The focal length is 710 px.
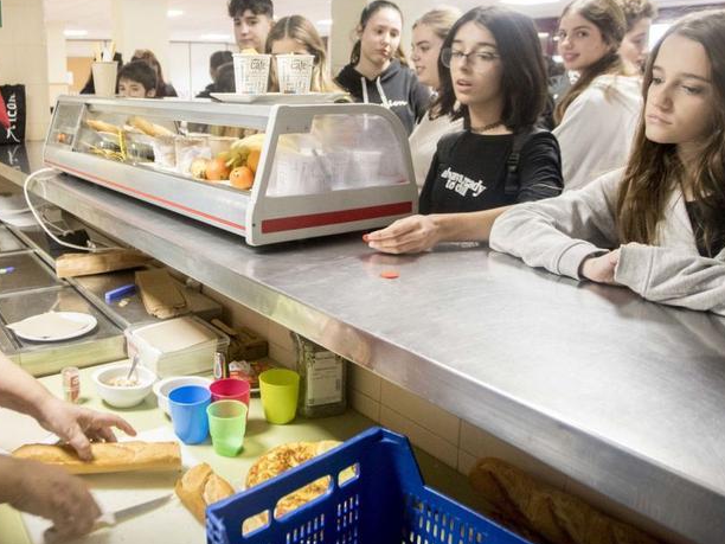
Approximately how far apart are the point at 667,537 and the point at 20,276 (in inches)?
88.7

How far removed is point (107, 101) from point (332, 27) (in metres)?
4.55

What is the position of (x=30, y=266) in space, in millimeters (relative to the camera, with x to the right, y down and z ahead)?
(-1331, -24, 2687)

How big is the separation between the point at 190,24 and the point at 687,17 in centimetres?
1456

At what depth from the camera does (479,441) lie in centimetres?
154

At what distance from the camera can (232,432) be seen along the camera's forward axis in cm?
157

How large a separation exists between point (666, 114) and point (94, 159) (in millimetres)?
1585

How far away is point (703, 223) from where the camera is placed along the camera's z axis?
137cm

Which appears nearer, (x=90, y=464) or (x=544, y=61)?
(x=90, y=464)

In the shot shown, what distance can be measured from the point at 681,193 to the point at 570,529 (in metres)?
0.64

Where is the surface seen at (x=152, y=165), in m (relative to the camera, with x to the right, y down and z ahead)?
(-0.57, -0.29, 1.87)

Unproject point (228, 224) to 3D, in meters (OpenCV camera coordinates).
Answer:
(-0.28, -0.10, 1.43)

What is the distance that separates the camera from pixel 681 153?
1423mm

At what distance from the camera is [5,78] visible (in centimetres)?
431

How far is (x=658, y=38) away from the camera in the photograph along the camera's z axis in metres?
1.49

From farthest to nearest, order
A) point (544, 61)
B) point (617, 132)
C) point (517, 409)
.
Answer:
1. point (617, 132)
2. point (544, 61)
3. point (517, 409)

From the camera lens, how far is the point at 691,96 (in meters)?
1.37

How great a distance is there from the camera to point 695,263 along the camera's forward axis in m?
1.11

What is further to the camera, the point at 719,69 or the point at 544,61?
the point at 544,61

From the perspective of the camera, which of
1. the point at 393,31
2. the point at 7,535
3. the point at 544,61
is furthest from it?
the point at 393,31

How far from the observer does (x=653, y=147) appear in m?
1.46

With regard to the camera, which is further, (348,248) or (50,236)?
(50,236)

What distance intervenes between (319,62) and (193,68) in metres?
17.8
